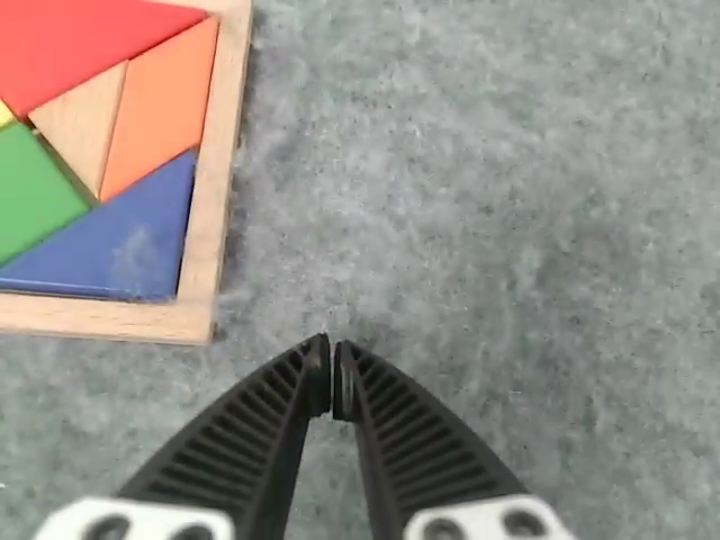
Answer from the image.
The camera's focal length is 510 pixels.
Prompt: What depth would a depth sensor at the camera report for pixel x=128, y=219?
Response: 14.9 centimeters

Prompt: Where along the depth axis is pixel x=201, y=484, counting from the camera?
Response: 8.0 centimeters

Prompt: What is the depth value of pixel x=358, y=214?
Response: 16.4 centimeters

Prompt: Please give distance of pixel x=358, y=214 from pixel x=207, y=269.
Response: 5.0 centimeters

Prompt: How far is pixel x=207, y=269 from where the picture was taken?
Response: 14.4 centimeters

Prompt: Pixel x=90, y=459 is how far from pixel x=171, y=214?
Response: 6.9 centimeters

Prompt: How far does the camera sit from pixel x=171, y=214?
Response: 15.0 centimeters

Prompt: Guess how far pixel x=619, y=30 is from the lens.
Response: 20.2 centimeters

